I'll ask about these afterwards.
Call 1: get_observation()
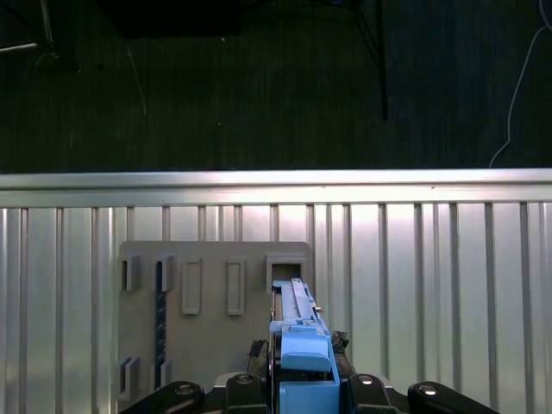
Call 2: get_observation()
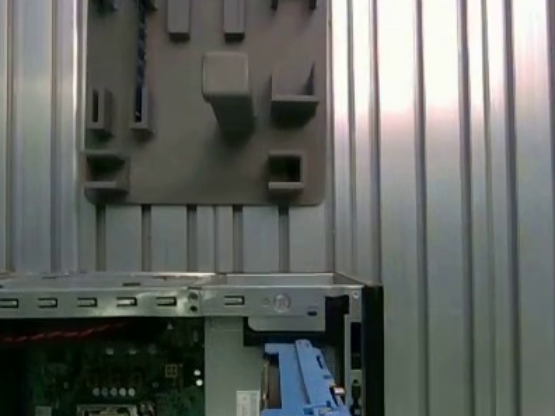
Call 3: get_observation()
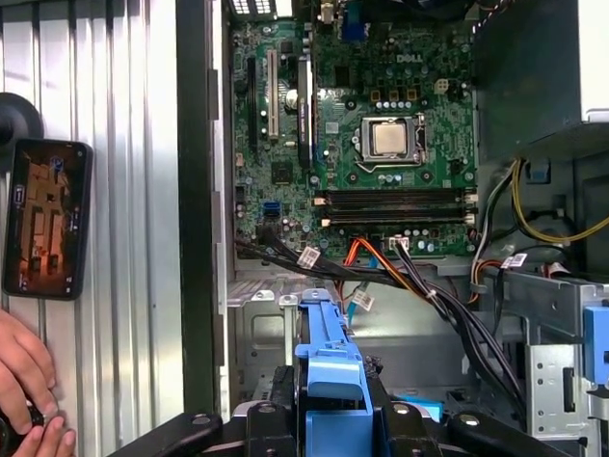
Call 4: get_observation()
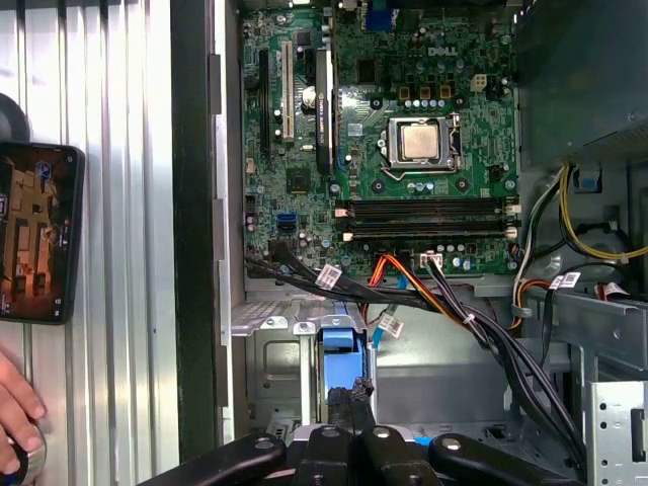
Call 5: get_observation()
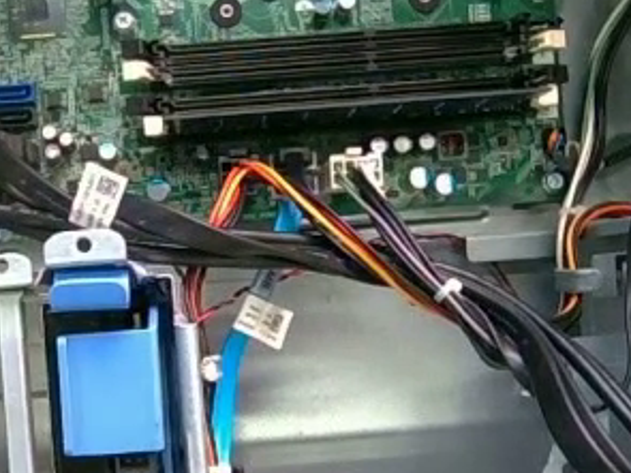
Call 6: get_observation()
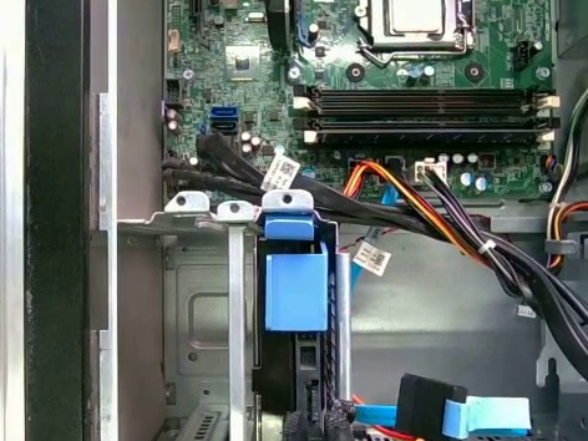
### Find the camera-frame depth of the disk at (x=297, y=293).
~168 mm.

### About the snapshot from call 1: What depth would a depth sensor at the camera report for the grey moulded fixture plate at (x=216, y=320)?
~361 mm.

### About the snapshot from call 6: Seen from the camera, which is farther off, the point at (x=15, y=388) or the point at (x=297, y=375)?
The point at (x=15, y=388).

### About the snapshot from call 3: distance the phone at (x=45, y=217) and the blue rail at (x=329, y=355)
~384 mm.

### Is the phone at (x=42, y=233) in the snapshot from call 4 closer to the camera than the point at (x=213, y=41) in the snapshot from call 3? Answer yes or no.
No.

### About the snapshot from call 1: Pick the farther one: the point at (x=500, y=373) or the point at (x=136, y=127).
The point at (x=136, y=127).

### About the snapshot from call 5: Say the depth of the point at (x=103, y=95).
~318 mm.

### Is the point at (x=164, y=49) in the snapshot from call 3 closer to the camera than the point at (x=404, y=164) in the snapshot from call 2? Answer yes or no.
Yes.

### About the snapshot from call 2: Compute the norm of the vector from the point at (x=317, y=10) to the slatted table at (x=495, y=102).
~175 mm.

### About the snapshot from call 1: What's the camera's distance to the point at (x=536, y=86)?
~1230 mm.

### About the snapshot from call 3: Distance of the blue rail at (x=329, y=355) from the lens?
~134 mm.

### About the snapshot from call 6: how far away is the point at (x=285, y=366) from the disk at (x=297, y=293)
~27 mm.

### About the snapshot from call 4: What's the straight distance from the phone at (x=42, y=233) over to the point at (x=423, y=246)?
~348 mm.

